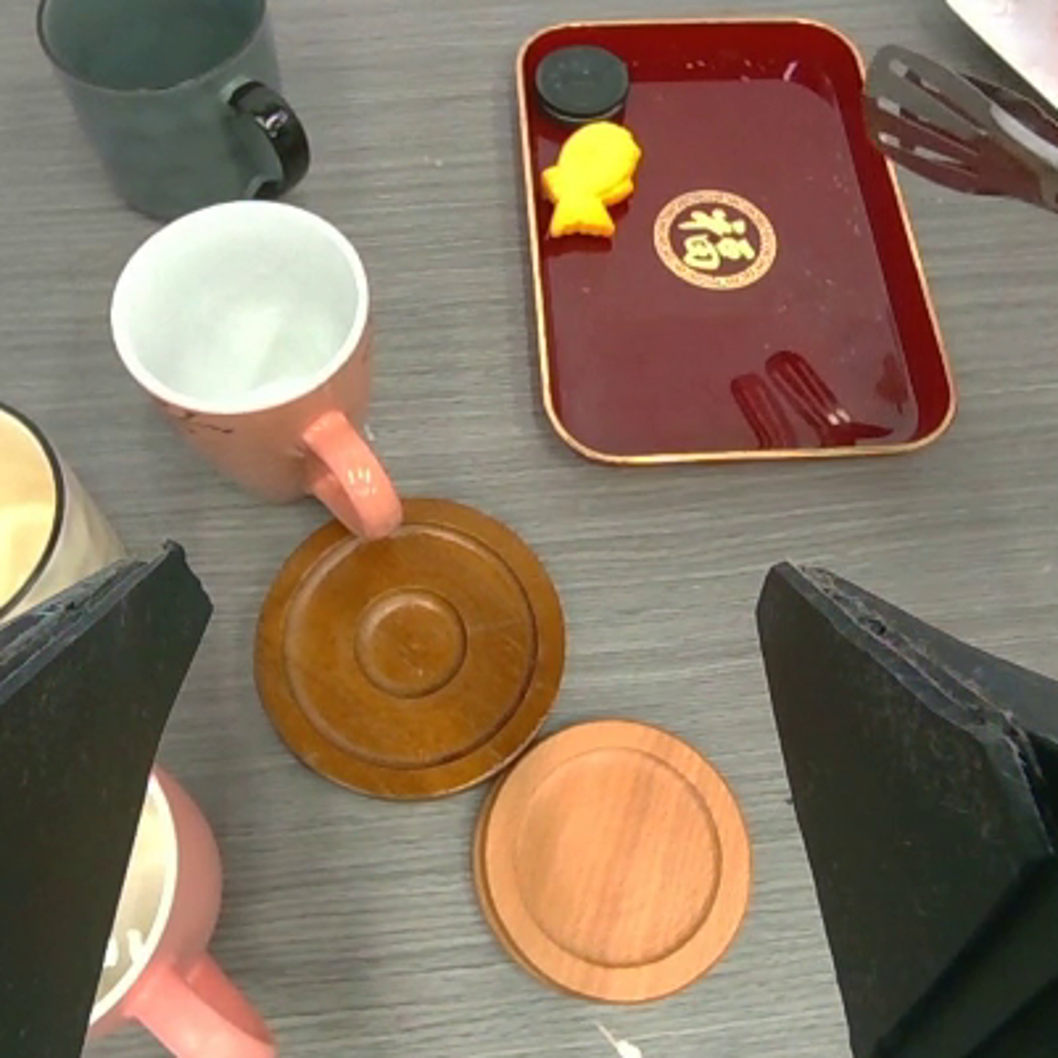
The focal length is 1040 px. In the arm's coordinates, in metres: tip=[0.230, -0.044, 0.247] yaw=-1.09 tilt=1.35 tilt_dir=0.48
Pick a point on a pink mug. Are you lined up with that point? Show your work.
Pink mug: at (159, 982)
Spot straight below the gripper: (478, 821)
Error right in the picture ≈ -0.078 m
Error up in the picture ≈ -0.051 m
Picture right, in the arm's axes = (cos(yaw), sin(yaw)) = (cos(-1.09), sin(-1.09)) = (0.462, -0.887)
Picture up, in the arm's axes = (-sin(yaw), cos(yaw)) = (0.887, 0.462)
Move = error right × picture right + error up × picture up = -0.078 × (0.462, -0.887) + (-0.051) × (0.887, 0.462) = (-0.081, 0.046) m
New position = tip + move = (0.230, -0.044) + (-0.081, 0.046) = (0.149, 0.002) m
Length of the move = √((-0.081)² + 0.046²) = 0.093 m
Lined up (within 0.02 m)? 0.093 ≥ 0.02, so no
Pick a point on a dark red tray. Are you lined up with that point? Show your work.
Dark red tray: at (798, 349)
Spot straight below the gripper: (478, 821)
Error right in the picture ≈ 0.136 m
Error up in the picture ≈ 0.193 m
Picture right, in the arm's axes = (cos(yaw), sin(yaw)) = (cos(-1.09), sin(-1.09)) = (0.462, -0.887)
Picture up, in the arm's axes = (-sin(yaw), cos(yaw)) = (0.887, 0.462)
Move = error right × picture right + error up × picture up = 0.136 × (0.462, -0.887) + 0.193 × (0.887, 0.462) = (0.234, -0.031) m
New position = tip + move = (0.230, -0.044) + (0.234, -0.031) = (0.464, -0.075) m
Length of the move = √(0.234² + (-0.031)²) = 0.236 m
Lined up (within 0.02 m)? 0.236 ≥ 0.02, so no
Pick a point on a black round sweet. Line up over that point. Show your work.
Black round sweet: at (581, 80)
Spot straight below the gripper: (478, 821)
Error right in the picture ≈ 0.049 m
Error up in the picture ≈ 0.336 m
Picture right, in the arm's axes = (cos(yaw), sin(yaw)) = (cos(-1.09), sin(-1.09)) = (0.462, -0.887)
Picture up, in the arm's axes = (-sin(yaw), cos(yaw)) = (0.887, 0.462)
Move = error right × picture right + error up × picture up = 0.049 × (0.462, -0.887) + 0.336 × (0.887, 0.462) = (0.321, 0.112) m
New position = tip + move = (0.230, -0.044) + (0.321, 0.112) = (0.551, 0.068) m
Length of the move = √(0.321² + 0.112²) = 0.340 m
Already lined up (within 0.02 m)? 0.340 ≥ 0.02, so no
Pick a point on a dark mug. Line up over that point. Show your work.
Dark mug: at (154, 22)
Spot straight below the gripper: (478, 821)
Error right in the picture ≈ -0.142 m
Error up in the picture ≈ 0.322 m
Picture right, in the arm's axes = (cos(yaw), sin(yaw)) = (cos(-1.09), sin(-1.09)) = (0.462, -0.887)
Picture up, in the arm's axes = (-sin(yaw), cos(yaw)) = (0.887, 0.462)
Move = error right × picture right + error up × picture up = -0.142 × (0.462, -0.887) + 0.322 × (0.887, 0.462) = (0.220, 0.275) m
New position = tip + move = (0.230, -0.044) + (0.220, 0.275) = (0.450, 0.231) m
Length of the move = √(0.220² + 0.275²) = 0.352 m
Already lined up (within 0.02 m)? 0.352 ≥ 0.02, so no
